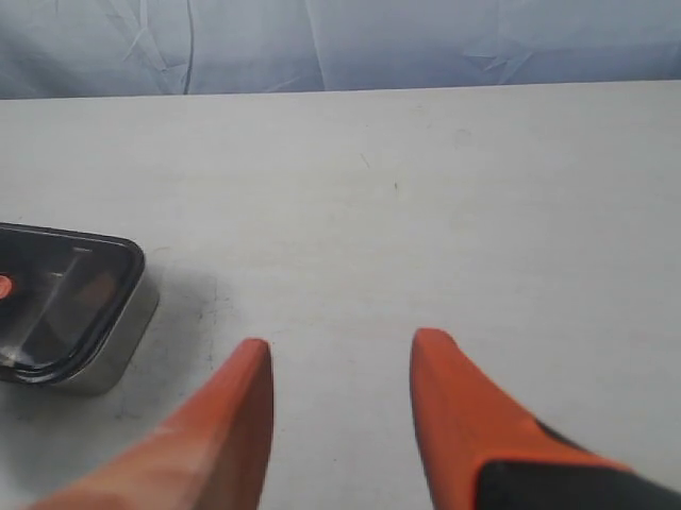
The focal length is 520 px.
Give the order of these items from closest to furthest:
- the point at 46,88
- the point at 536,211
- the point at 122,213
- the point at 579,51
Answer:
the point at 536,211 < the point at 122,213 < the point at 579,51 < the point at 46,88

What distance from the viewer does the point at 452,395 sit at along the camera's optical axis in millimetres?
88

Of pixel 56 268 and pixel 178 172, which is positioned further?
pixel 178 172

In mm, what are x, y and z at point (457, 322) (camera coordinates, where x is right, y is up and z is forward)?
(111, -83, 492)

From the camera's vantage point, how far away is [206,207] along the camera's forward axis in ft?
2.055

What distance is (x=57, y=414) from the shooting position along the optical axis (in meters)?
0.483

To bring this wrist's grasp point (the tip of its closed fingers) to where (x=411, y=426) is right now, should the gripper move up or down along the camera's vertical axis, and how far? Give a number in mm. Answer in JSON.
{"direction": "down", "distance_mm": 126}

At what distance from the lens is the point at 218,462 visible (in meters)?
0.075

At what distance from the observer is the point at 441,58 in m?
0.746

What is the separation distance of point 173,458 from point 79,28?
886 millimetres

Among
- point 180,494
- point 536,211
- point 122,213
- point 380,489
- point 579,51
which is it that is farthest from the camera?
point 579,51

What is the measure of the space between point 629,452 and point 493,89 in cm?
46.4

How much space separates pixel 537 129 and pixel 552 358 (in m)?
0.304

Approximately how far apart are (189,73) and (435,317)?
57.4 cm

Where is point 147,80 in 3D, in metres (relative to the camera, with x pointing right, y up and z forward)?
(-0.310, 0.249, 0.855)

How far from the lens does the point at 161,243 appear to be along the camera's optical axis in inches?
23.58

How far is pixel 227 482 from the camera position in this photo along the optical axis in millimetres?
80

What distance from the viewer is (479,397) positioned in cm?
8.7

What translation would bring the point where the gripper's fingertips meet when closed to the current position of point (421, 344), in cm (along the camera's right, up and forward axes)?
(1.6, 1.0, -0.9)

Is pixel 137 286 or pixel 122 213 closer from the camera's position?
pixel 137 286

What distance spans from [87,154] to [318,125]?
0.317 m

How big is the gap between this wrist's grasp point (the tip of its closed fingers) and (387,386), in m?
0.358

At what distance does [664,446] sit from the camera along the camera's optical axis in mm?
407

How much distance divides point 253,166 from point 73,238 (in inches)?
8.82

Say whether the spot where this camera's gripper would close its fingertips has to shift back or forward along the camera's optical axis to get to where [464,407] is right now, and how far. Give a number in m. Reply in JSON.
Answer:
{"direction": "back", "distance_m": 0.036}

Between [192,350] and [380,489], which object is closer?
[380,489]

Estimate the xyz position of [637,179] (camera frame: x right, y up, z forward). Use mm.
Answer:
(325, 60, 575)
